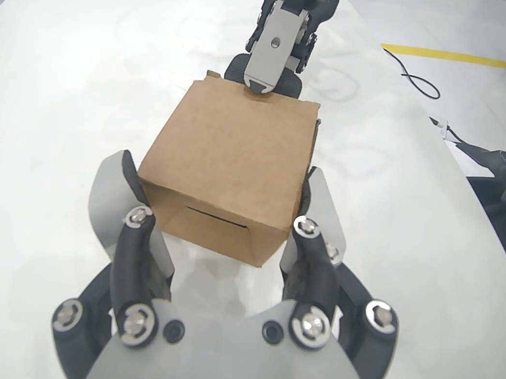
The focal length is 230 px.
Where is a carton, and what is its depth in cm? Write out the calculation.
Location: (234, 146)
Endpoints: (157, 136), (301, 191)
Size in pixels = sqrt((301 - 157)**2 + (191 - 136)**2) = 154 px
Actual size ~ 7.9 cm
Distance = focal length * actual size / size in pixels = 230 * 7.9 / 154 = 11.8 cm
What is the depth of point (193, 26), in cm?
32.6
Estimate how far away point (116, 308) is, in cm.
6.2
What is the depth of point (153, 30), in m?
0.313
